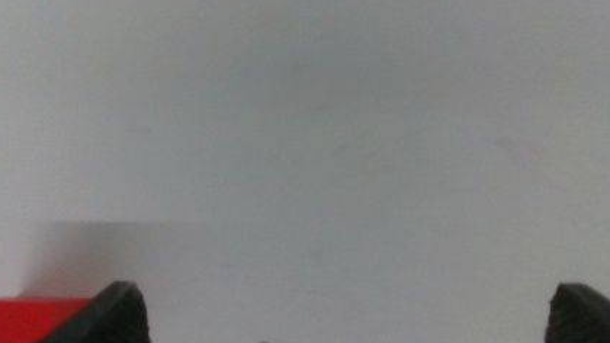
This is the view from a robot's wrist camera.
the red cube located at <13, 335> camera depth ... 35 centimetres
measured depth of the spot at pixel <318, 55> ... 42 centimetres
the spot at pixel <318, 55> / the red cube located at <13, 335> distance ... 24 centimetres
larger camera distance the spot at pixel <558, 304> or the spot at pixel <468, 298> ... the spot at pixel <468, 298>
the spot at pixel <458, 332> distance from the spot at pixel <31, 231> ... 28 centimetres
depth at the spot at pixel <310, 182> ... 41 centimetres
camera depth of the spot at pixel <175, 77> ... 43 centimetres
